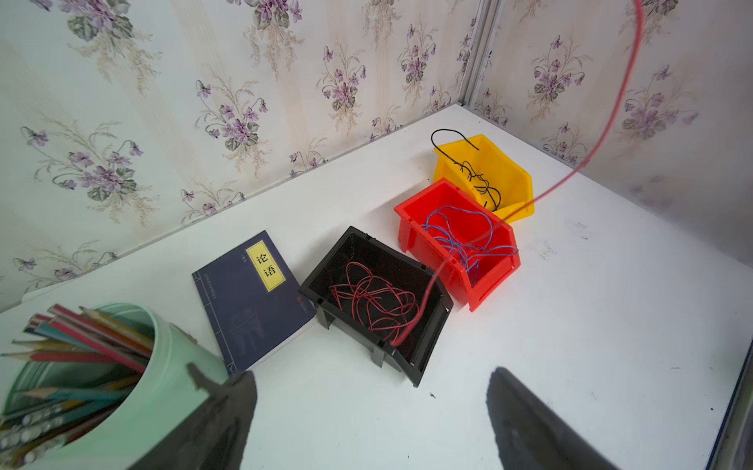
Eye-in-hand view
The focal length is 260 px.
Input: Along the direction of approach, how far does the yellow label lie ahead of the tips (metres)?
Output: ~0.311 meters
Input: Estimate the left/right move needed to align the gripper with the yellow label. In metres, please.
Output: Left by 0.181 meters
Input: Camera-to-dark blue book range (metres)?
Output: ~0.392 meters
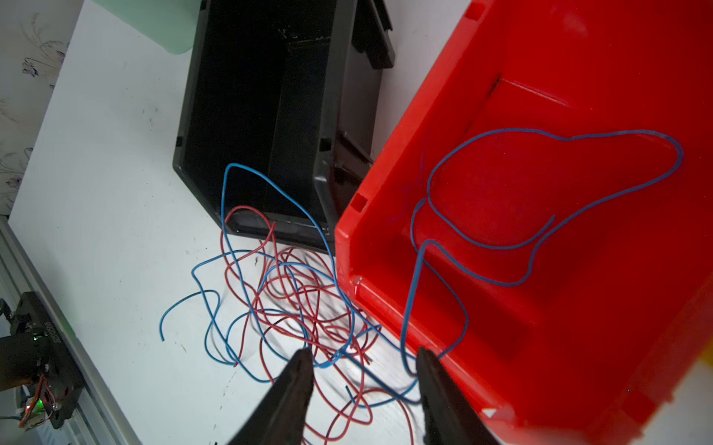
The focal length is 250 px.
Input: Along the direction of approach, how far does the black bin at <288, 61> lie ahead of the tips (metres)?
Output: ~0.207 meters
Input: Estimate the left/right move needed to align the gripper with the black bin. In metres, please.
Output: Left by 0.068 meters
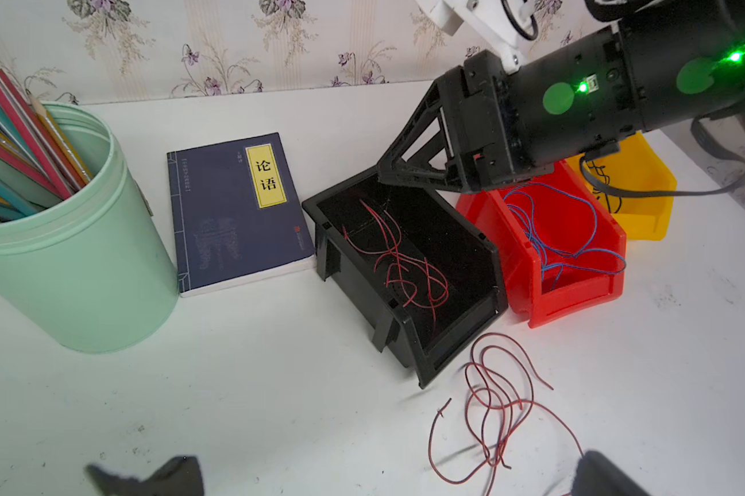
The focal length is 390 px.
Input: Along the direction of approach, how far does the green cup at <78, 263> lie ahead of the tips (metres)?
Output: ~0.154 meters
Input: Estimate the left/right move needed to align the gripper with the yellow label. In metres, please.
Output: Left by 0.149 meters
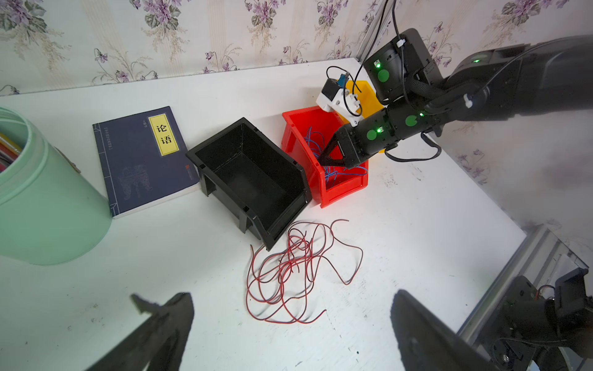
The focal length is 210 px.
Input: Along the direction of approach, how far does the dark blue book lie ahead of the tips (metres)?
Output: ~0.258 meters
Input: Estimate the left/right move needed to align the gripper with the red bin at <313, 124>. In metres, please.
Output: Right by 0.047 meters
